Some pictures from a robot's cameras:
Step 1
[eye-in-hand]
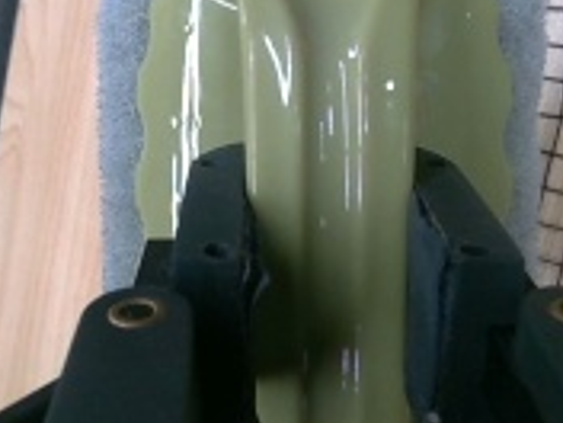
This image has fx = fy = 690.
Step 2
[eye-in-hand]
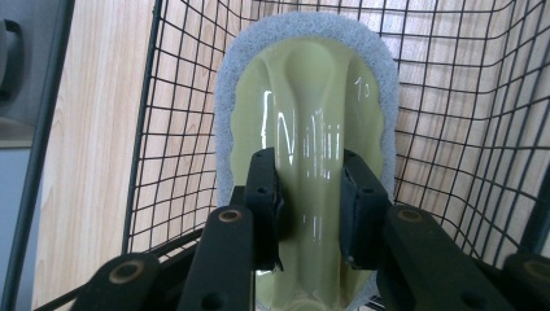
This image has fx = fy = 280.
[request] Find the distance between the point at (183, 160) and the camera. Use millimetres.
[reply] approx. 218 mm
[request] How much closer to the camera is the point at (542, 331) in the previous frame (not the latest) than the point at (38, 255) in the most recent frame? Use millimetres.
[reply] 242 mm
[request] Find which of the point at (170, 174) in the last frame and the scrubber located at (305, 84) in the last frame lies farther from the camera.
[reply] the point at (170, 174) in the last frame
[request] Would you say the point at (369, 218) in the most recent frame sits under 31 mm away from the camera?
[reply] no
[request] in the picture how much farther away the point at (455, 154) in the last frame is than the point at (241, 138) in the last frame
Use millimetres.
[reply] approx. 40 mm
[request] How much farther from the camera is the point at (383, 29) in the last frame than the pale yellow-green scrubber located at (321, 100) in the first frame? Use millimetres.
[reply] 72 mm
